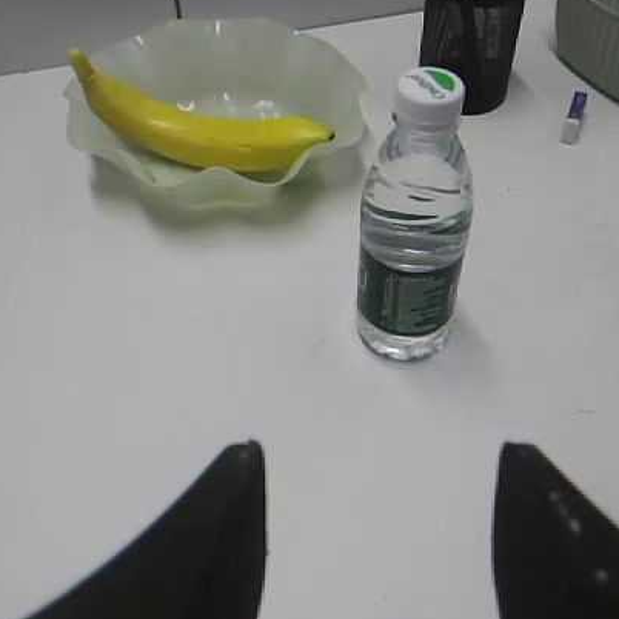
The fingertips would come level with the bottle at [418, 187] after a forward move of 259 mm.
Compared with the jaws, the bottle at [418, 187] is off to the right.
